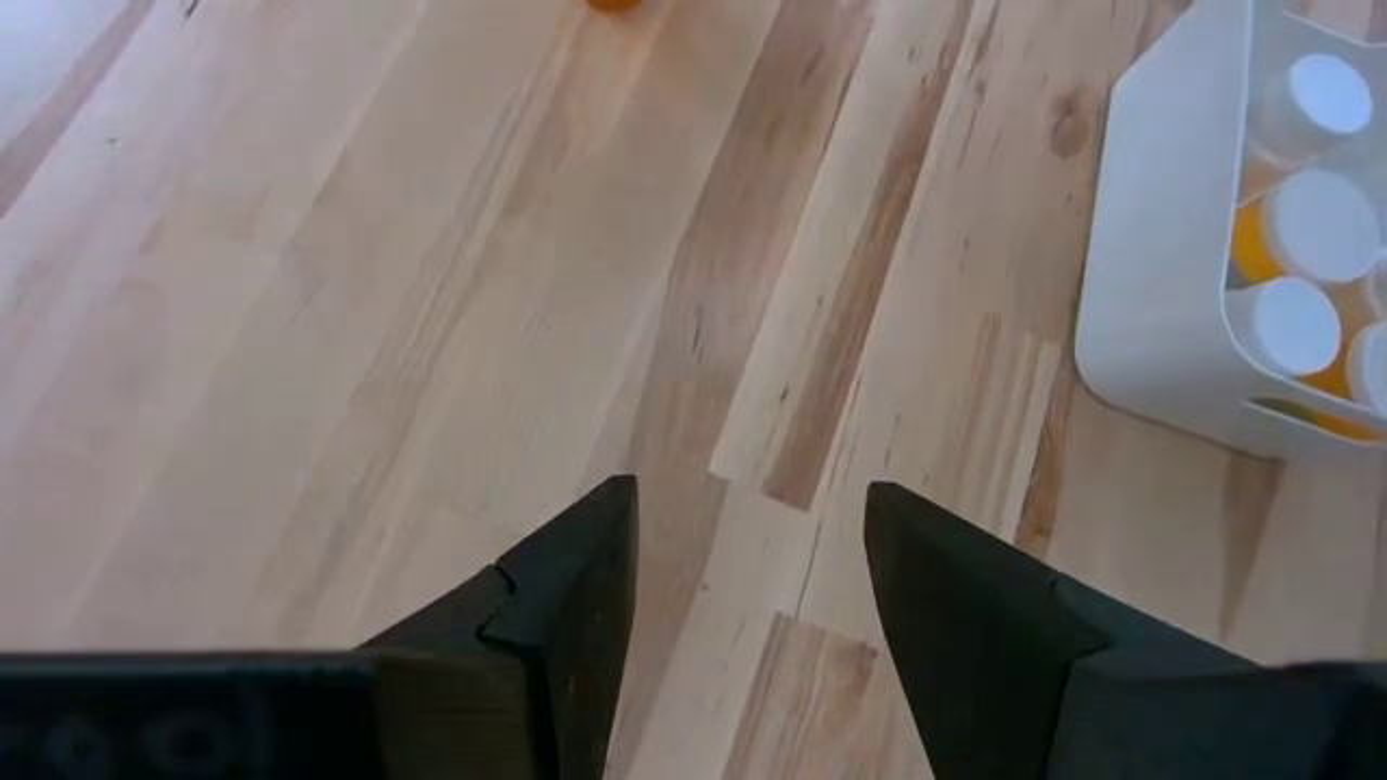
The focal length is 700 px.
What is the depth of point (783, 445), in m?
0.283
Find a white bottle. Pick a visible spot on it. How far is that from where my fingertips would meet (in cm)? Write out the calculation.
Where the fingertips would meet: at (763, 519), depth ~ 11.0 cm
White bottle: at (1312, 109), depth ~ 26.9 cm
Ahead = object depth - fingertip depth = 26.9 - 11.0 = 15.9 cm
Right of the fingertips ~ 22.7 cm
Down from the fingertips ~ -13.0 cm
Straight-line distance = sqrt(ahead**2 + right**2 + down**2) = sqrt(15.9**2 + 22.7**2 + (-13.0)**2) = 30.6 cm
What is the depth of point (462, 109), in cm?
28.6
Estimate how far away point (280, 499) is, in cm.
24.6
